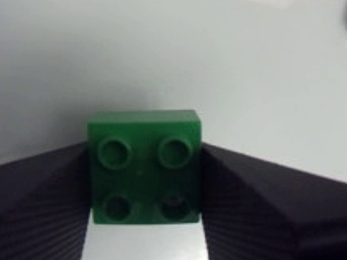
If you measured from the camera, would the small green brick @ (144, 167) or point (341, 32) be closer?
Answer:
small green brick @ (144, 167)
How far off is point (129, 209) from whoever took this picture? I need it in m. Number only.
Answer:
0.106
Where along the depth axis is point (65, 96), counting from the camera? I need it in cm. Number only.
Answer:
13.0
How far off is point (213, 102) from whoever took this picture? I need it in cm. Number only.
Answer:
14.3
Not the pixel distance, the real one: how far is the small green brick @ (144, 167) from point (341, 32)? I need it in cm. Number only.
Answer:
11.8
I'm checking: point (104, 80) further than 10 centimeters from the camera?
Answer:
yes
